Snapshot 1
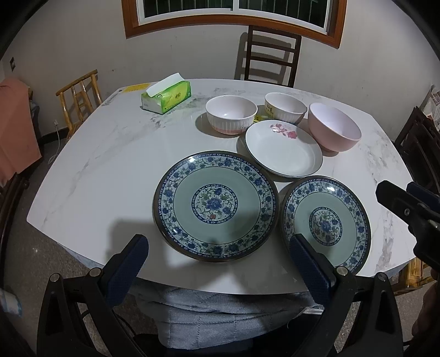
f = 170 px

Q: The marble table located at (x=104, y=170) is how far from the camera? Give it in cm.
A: Approx. 32.0 cm.
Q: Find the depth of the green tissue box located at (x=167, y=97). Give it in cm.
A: Approx. 41.0 cm.
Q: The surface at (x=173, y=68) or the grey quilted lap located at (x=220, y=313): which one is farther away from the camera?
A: The surface at (x=173, y=68).
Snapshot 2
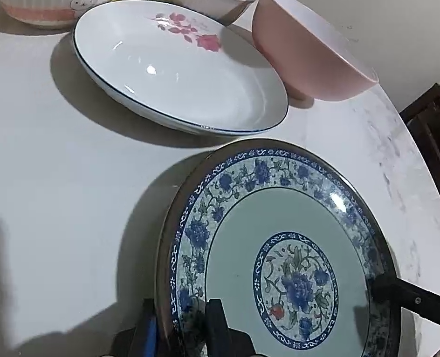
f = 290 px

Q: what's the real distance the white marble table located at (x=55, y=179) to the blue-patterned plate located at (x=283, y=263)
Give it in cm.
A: Approx. 13.7 cm.
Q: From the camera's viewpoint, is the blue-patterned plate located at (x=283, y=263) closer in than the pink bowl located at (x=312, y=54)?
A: Yes.
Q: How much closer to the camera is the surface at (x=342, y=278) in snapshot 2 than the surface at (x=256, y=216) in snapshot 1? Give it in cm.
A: 7.3 cm.
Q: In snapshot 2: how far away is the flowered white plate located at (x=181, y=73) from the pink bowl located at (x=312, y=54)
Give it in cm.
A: Approx. 11.4 cm.
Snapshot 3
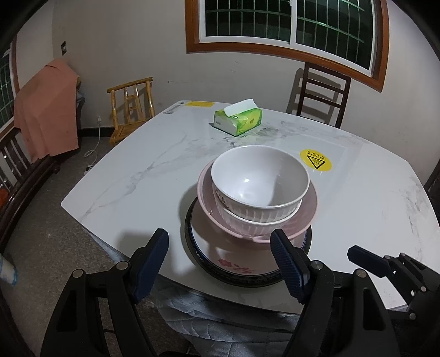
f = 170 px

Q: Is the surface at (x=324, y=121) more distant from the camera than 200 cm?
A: No.
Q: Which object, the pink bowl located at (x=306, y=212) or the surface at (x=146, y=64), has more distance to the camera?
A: The surface at (x=146, y=64).
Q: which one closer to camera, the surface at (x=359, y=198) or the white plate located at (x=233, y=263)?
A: The white plate located at (x=233, y=263).
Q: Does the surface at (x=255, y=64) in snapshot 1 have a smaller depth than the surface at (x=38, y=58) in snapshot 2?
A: No.
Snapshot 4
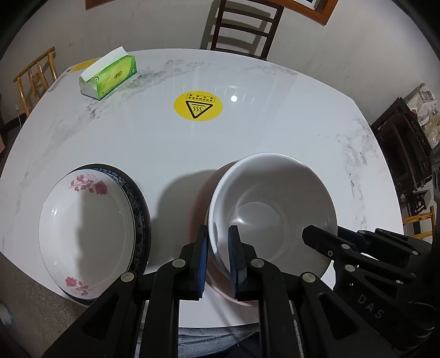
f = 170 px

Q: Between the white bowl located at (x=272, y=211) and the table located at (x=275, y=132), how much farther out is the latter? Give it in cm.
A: Approx. 14.2 cm.
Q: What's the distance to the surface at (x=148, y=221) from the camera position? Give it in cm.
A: Approx. 18.7 cm.
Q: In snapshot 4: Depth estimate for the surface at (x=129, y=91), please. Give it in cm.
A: Approx. 30.6 cm.
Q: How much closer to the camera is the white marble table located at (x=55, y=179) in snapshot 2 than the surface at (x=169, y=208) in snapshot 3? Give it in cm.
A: 17.4 cm.
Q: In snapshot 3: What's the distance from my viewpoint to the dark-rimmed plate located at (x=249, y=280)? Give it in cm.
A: Approx. 17.7 cm.
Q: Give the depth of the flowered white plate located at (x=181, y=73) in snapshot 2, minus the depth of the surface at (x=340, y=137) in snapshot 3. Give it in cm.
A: -29.5 cm.
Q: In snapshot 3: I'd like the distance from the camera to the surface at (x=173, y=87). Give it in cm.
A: Approx. 120.3 cm.
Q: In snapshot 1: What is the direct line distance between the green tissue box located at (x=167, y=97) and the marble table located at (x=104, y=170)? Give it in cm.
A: Approx. 25.6 cm.
